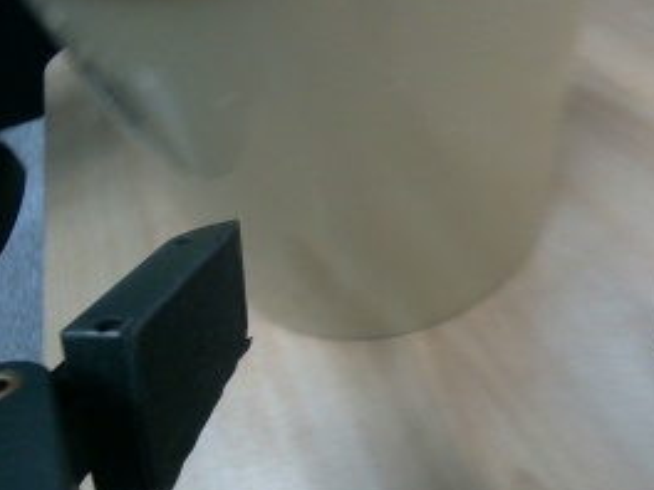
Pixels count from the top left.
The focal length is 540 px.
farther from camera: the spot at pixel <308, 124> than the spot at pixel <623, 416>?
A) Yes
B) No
B
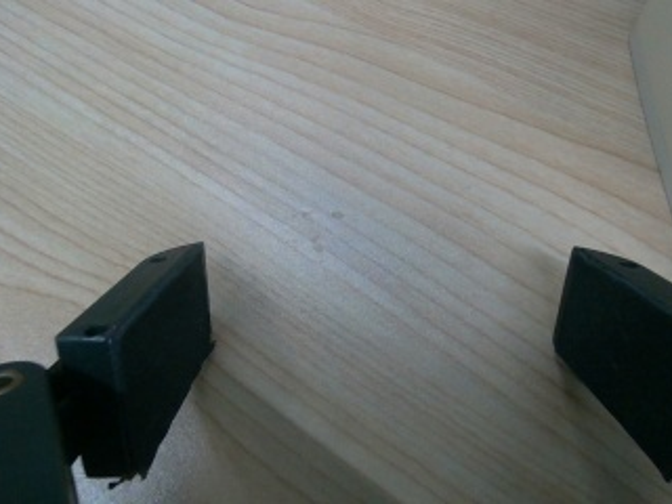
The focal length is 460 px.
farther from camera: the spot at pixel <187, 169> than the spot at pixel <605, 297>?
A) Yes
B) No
A
